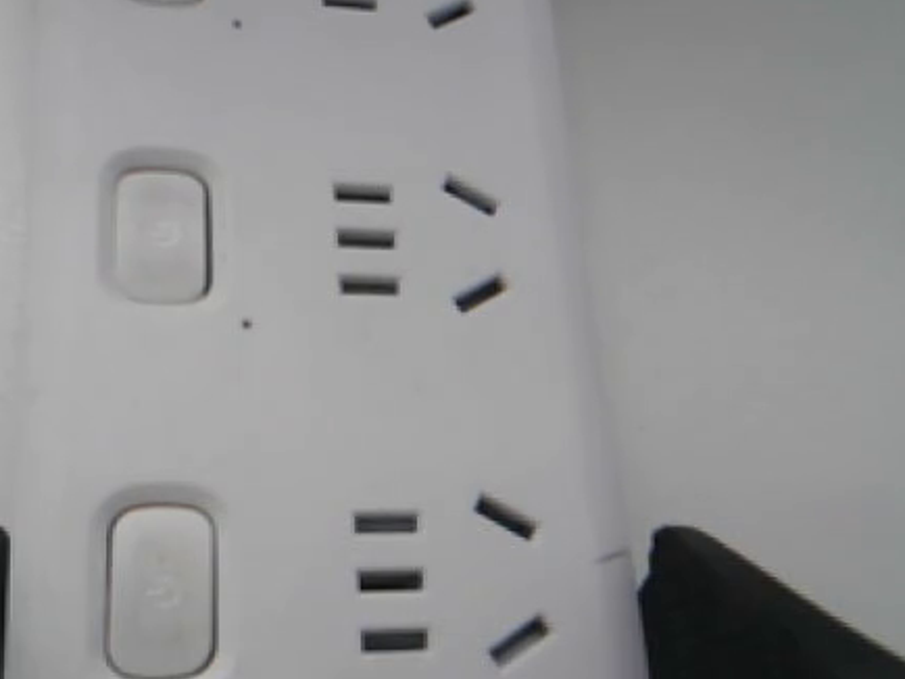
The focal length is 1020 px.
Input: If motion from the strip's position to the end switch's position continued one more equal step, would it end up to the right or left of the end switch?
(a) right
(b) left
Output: (b)
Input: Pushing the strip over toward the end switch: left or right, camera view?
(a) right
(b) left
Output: (b)
